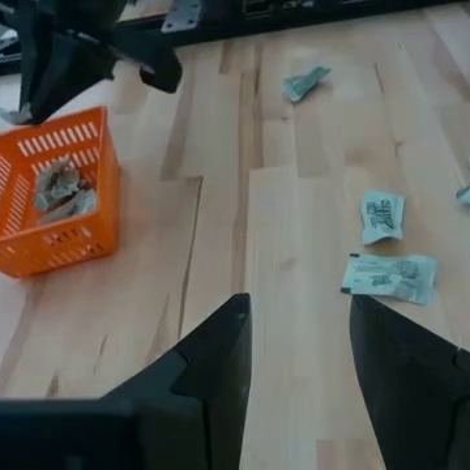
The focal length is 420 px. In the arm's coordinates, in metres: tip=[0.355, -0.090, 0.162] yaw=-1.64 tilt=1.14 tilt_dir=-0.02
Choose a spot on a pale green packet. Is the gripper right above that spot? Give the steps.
Pale green packet: at (392, 276)
Going straight down, the gripper lands: below the picture
Error right in the picture ≈ 0.062 m
Error up in the picture ≈ 0.119 m
Picture right, in the arm's axes = (cos(yaw), sin(yaw)) = (cos(-1.64), sin(-1.64)) = (-0.069, -0.998)
Picture up, in the arm's axes = (-sin(yaw), cos(yaw)) = (0.998, -0.069)
Move = error right · picture right + error up · picture up = 0.062 · (-0.069, -0.998) + 0.119 · (0.998, -0.069) = (0.114, -0.070) m
New position = tip + move = (0.355, -0.090) + (0.114, -0.070) = (0.469, -0.160) m
Length of the move = √(0.114² + (-0.070)²) = 0.134 m
Lined up (within 0.02 m)? 0.134 ≥ 0.02, so no
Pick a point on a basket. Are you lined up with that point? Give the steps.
Basket: at (20, 247)
Going straight down, the gripper lands: below the picture
Error right in the picture ≈ -0.202 m
Error up in the picture ≈ 0.151 m
Picture right, in the arm's axes = (cos(yaw), sin(yaw)) = (cos(-1.64), sin(-1.64)) = (-0.069, -0.998)
Picture up, in the arm's axes = (-sin(yaw), cos(yaw)) = (0.998, -0.069)
Move = error right · picture right + error up · picture up = -0.202 · (-0.069, -0.998) + 0.151 · (0.998, -0.069) = (0.165, 0.191) m
New position = tip + move = (0.355, -0.090) + (0.165, 0.191) = (0.520, 0.101) m
Length of the move = √(0.165² + 0.191²) = 0.252 m
Lined up (within 0.02 m)? 0.252 ≥ 0.02, so no
